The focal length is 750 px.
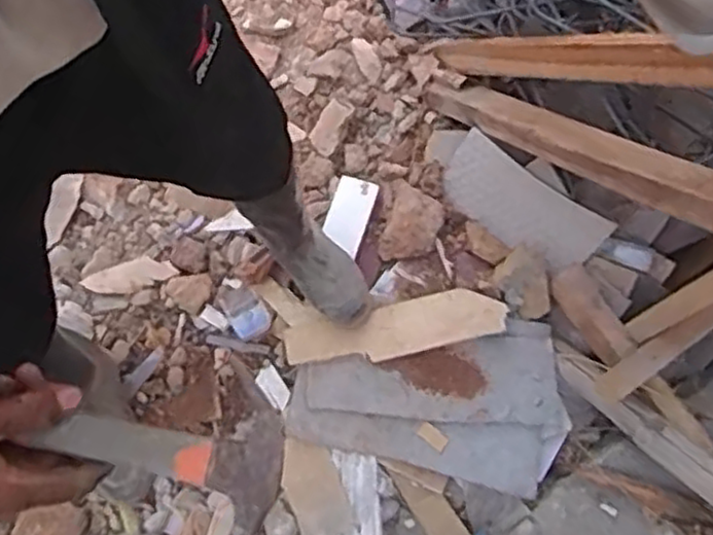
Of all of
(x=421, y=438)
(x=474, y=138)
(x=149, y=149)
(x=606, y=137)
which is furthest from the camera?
(x=474, y=138)

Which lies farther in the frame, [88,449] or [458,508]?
[458,508]

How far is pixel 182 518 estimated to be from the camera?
1162mm

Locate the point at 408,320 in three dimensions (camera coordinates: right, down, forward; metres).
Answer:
(0.087, 0.087, 1.232)

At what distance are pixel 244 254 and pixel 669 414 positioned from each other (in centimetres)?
73.4

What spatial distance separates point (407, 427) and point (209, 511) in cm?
33.5

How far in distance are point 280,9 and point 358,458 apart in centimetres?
86.1

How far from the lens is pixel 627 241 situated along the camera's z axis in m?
1.224

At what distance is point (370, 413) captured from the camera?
1199 millimetres

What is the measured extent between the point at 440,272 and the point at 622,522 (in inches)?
19.22

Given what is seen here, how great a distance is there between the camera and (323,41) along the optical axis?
142.1cm

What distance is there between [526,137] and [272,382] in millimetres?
575

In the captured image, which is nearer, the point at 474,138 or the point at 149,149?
the point at 149,149

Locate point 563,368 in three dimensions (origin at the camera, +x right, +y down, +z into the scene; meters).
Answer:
(0.335, 0.164, 1.210)

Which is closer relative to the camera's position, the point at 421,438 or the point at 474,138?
the point at 421,438

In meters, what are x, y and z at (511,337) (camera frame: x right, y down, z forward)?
(0.255, 0.116, 1.227)

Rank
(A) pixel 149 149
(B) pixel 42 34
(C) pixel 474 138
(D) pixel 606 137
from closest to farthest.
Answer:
(B) pixel 42 34 < (A) pixel 149 149 < (D) pixel 606 137 < (C) pixel 474 138

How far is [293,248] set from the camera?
116.6 centimetres

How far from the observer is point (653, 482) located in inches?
44.92

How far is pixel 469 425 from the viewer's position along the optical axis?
1.183m

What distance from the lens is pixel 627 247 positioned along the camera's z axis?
1218 mm

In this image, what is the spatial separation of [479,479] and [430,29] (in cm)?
78.1

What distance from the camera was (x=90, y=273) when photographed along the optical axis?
1.306 metres
